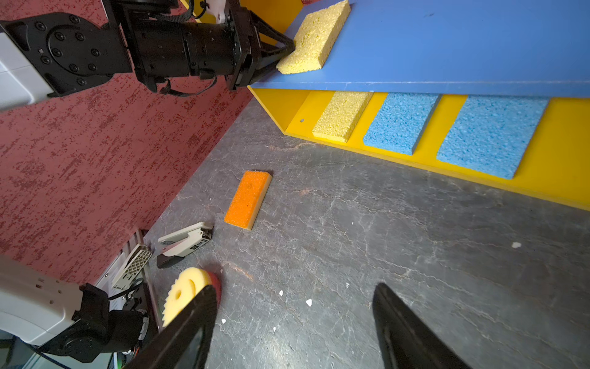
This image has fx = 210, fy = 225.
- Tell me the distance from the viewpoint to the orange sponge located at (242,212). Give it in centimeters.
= 41.2
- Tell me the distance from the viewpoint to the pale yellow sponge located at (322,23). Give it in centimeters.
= 31.2
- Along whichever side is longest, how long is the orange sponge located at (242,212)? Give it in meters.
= 0.114
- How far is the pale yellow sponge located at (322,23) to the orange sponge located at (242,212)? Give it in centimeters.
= 32.9
